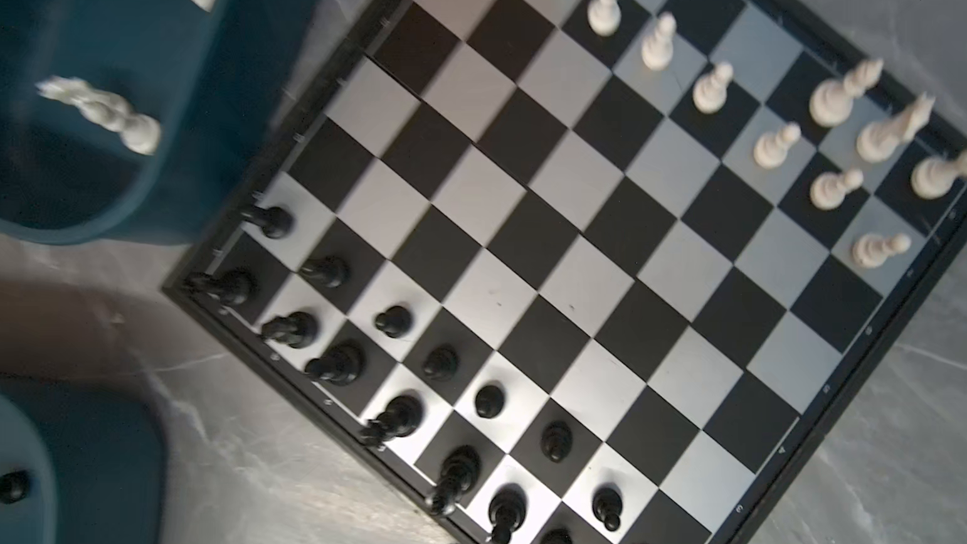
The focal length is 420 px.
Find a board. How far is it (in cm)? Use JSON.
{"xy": [546, 254], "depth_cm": 21.9}
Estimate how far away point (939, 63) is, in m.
0.240
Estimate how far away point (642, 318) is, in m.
0.218
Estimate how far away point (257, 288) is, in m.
0.222
